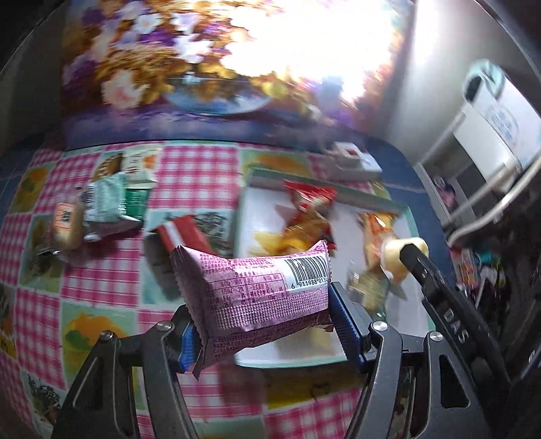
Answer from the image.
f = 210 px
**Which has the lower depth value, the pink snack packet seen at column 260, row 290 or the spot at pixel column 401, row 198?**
the pink snack packet seen at column 260, row 290

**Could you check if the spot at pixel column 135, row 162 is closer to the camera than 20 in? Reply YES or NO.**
YES

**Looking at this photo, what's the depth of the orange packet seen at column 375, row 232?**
roughly 26.9 cm

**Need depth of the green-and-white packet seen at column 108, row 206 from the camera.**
roughly 17.3 cm

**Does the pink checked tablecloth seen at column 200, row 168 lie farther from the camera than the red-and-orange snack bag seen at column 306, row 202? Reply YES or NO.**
YES

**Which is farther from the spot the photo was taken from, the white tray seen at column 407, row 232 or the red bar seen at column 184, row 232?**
the white tray

